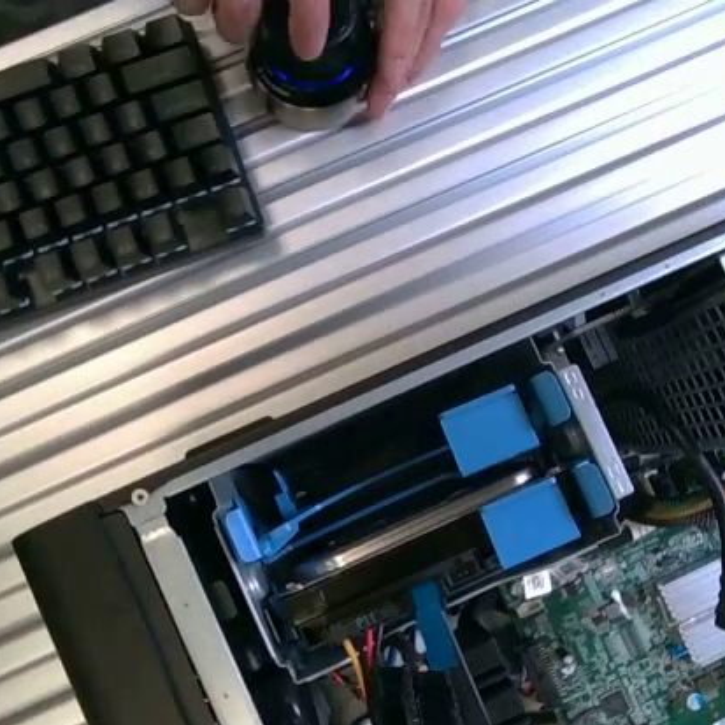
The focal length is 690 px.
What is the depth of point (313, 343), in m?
0.378
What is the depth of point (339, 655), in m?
0.211
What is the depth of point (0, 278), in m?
0.339
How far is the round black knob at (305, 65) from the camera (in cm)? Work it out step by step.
Actual size ≈ 6.9 cm
Opposite edges: (246, 65), (374, 65)
Size in pixels = 374 - 246 = 128 px
Distance = focal length * actual size / size in pixels = 690 * 6.9 / 128 = 37.2 cm
